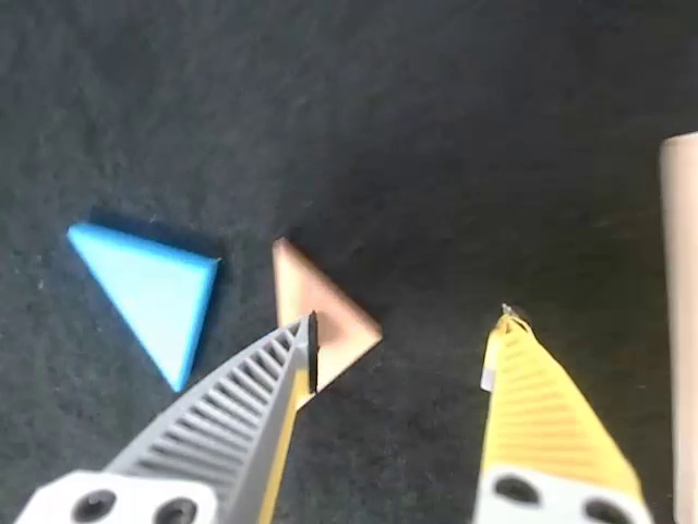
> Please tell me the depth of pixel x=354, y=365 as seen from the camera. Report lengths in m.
Roughly 0.135 m.
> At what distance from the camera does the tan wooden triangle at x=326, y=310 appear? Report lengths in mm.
The depth is 126 mm.
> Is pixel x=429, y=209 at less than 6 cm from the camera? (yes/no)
No.
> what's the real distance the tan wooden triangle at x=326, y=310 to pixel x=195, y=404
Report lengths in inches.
Close to 1.7 in.
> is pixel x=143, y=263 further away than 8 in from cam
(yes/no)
No.
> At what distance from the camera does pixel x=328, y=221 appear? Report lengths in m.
Close to 0.122 m.
